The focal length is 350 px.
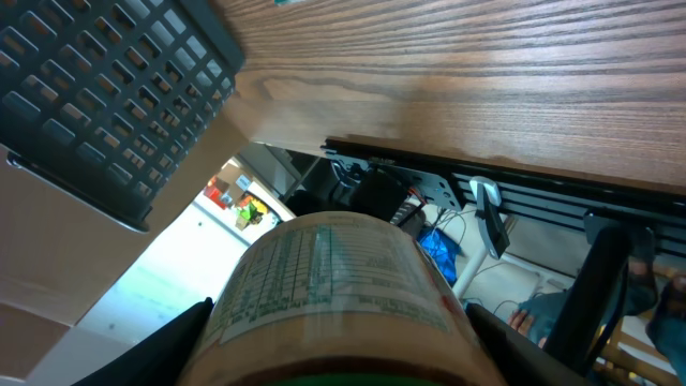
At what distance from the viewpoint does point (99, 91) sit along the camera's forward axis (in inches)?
14.78

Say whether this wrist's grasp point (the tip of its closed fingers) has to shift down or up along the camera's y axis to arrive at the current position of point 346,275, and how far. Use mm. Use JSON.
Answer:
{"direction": "up", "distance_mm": 17}

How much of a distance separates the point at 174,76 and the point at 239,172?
1615 mm

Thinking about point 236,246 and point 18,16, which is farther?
point 236,246

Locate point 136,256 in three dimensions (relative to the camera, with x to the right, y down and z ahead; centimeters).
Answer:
(-49.6, 15.7, 84.4)

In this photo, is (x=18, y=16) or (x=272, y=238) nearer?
(x=272, y=238)

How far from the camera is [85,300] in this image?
0.815 metres

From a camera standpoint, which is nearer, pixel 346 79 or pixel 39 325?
pixel 346 79

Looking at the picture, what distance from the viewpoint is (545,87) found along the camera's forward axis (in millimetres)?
242

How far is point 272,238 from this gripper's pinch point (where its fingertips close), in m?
0.029

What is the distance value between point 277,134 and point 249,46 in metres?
0.264

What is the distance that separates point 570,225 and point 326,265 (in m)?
0.327

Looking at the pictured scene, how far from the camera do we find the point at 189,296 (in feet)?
8.540

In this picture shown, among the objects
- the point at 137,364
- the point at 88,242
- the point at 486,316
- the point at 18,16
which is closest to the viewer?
the point at 137,364

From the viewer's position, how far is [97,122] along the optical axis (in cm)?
38.0

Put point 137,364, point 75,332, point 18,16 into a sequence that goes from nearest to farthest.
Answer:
point 137,364, point 18,16, point 75,332

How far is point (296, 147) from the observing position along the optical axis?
27.97 inches

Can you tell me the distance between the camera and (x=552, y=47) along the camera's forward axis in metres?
0.216

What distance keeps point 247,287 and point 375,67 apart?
0.995 feet

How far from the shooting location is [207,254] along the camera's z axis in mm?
2614

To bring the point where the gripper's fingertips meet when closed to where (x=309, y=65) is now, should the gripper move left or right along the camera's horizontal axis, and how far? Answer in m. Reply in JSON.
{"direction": "left", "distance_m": 0.036}

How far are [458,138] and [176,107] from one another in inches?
13.64

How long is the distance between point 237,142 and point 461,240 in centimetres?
220.5

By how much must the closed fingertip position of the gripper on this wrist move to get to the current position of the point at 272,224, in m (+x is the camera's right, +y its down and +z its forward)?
(-0.523, 0.217, 2.641)

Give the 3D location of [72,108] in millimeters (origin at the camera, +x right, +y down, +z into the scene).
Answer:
(-280, -88, 361)

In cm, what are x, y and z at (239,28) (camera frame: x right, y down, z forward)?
(-12.9, -21.3, 44.8)

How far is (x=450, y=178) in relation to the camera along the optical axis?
381 millimetres
